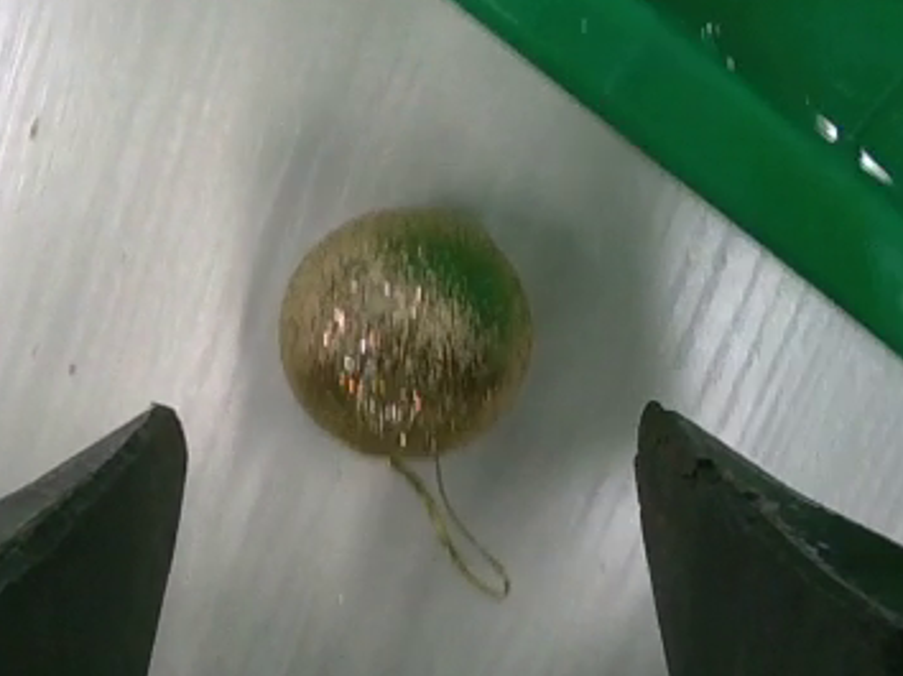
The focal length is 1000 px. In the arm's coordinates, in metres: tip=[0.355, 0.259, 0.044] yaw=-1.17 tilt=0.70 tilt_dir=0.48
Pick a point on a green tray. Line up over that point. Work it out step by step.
Green tray: at (881, 85)
Going straight down, the gripper lands at: (410, 432)
Error right in the image ≈ 0.072 m
Error up in the image ≈ 0.051 m
Image right, in the arm's axes = (cos(yaw), sin(yaw)) = (cos(-1.17), sin(-1.17)) = (0.390, -0.921)
Image up, in the arm's axes = (-sin(yaw), cos(yaw)) = (0.921, 0.390)
Move = error right × image right + error up × image up = 0.072 × (0.390, -0.921) + 0.051 × (0.921, 0.390) = (0.075, -0.046) m
Target = tip + move = (0.355, 0.259) + (0.075, -0.046) = (0.430, 0.213) m
Length of the move = √(0.075² + (-0.046)²) = 0.088 m
Lined up before the move (within 0.02 m)? 0.088 ≥ 0.02, so no
